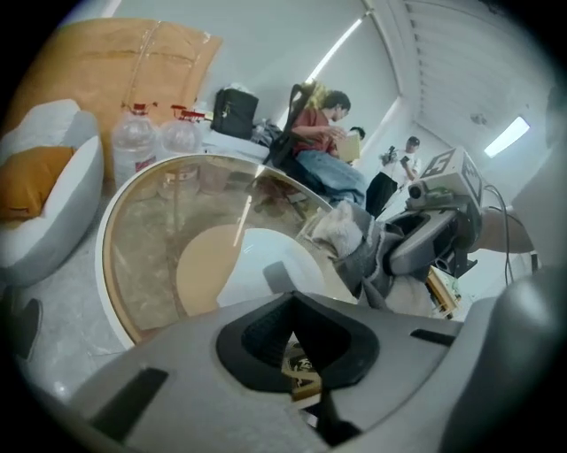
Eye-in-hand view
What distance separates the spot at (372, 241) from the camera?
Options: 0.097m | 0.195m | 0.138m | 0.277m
0.097m
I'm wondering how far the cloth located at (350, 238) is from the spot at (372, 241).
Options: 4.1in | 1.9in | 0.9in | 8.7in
0.9in
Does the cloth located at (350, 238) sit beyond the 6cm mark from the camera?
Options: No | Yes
Yes
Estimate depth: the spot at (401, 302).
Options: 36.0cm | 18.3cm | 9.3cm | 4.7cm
9.3cm
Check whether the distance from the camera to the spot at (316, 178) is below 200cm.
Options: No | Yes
Yes
